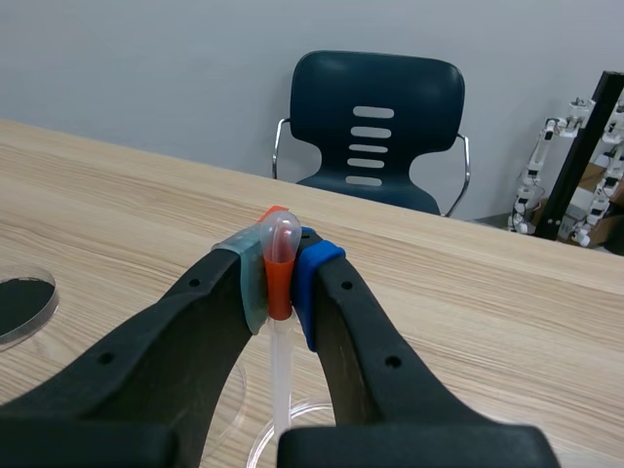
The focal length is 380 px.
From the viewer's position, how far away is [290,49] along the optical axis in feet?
3.43

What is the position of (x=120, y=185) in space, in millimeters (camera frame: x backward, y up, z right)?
(-469, 57, -245)

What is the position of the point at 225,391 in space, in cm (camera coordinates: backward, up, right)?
(-24.7, -10.4, -6.0)

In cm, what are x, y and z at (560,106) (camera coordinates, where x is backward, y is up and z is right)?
(-141.4, 47.0, 90.8)

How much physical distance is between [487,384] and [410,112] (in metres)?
0.86

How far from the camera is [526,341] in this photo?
0.986ft

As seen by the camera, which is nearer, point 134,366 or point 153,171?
point 134,366

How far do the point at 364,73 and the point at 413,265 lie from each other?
759 millimetres

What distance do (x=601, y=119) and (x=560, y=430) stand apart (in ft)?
5.08

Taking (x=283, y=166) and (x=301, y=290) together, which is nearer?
(x=301, y=290)

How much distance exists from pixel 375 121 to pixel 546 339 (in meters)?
0.84

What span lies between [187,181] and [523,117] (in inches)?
54.12

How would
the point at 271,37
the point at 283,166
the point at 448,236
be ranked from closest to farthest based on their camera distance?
the point at 448,236
the point at 271,37
the point at 283,166

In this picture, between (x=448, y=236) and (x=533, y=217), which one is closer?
(x=448, y=236)

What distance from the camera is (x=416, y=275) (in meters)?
0.36

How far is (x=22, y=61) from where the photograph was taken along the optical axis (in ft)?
2.93

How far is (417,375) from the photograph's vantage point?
6.2 cm

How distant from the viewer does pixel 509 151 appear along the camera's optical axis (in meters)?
1.52

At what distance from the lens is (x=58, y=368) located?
25.3 centimetres

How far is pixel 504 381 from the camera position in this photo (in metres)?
0.27

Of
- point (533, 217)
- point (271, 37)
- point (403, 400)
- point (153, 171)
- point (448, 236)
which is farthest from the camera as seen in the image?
point (533, 217)

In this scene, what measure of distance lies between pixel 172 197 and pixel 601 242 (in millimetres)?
2004

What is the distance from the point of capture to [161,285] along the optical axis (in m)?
0.33
